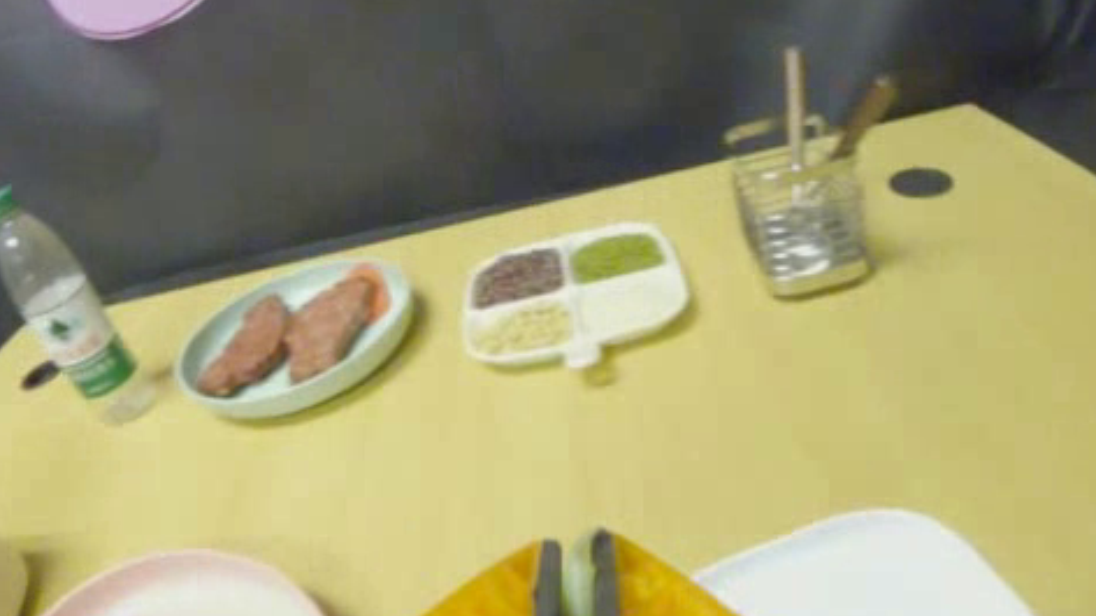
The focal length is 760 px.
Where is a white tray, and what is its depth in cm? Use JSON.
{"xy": [625, 303], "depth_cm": 53.2}
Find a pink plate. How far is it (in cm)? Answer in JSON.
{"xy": [191, 593], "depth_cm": 32.4}
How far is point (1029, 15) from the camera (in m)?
0.74
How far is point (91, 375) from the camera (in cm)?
51.2
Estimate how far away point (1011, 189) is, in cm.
57.2
